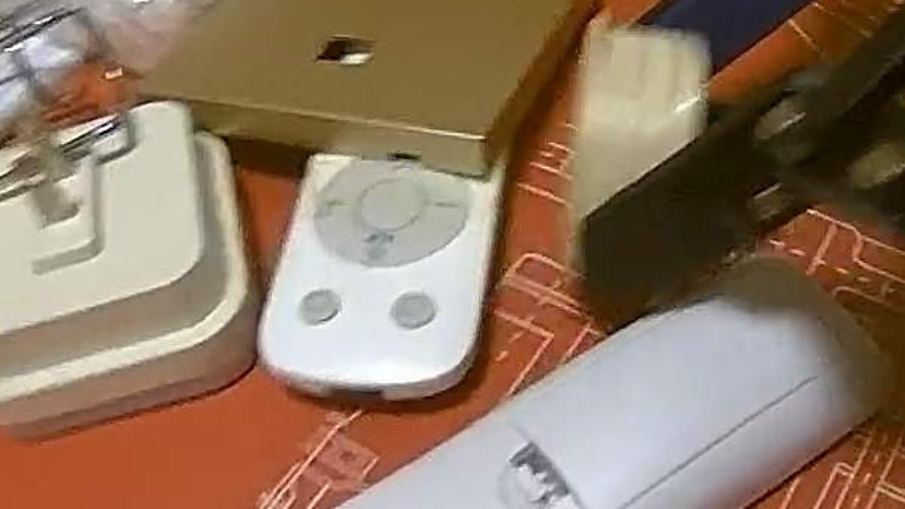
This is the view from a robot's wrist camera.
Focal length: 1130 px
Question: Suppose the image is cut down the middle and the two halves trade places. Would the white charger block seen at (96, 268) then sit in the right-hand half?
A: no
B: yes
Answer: B

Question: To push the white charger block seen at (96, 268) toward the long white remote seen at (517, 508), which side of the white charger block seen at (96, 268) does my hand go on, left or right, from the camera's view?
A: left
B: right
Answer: A

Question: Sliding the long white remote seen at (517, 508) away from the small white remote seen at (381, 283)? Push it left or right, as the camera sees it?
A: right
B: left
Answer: A

